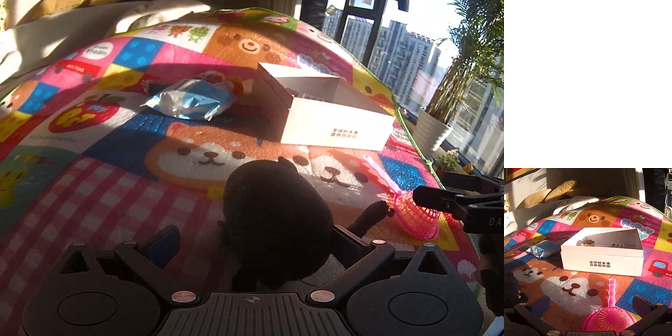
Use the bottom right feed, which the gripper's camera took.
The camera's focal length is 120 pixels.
The estimated depth of the pink toy strainer at [608, 318] from the camera is 0.15 metres.
The camera depth at the white open box at [603, 260] is 0.29 metres.
Along the camera's viewing axis, the spot at [531, 185] is 1.45 metres out.
